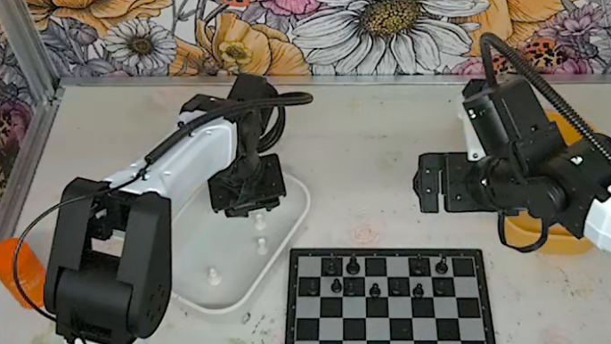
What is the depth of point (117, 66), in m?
1.269
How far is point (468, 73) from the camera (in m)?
1.294
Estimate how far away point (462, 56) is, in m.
1.258
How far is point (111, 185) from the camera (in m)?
0.595
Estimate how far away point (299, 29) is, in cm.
120.1
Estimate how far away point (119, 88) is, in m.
1.266
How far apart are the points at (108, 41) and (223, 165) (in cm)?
60.8
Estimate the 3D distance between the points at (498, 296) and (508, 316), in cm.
3.1
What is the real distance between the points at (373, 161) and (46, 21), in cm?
62.5
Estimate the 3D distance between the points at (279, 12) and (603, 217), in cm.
76.5
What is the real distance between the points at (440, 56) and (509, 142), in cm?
64.4
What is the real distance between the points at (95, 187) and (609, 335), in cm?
71.2
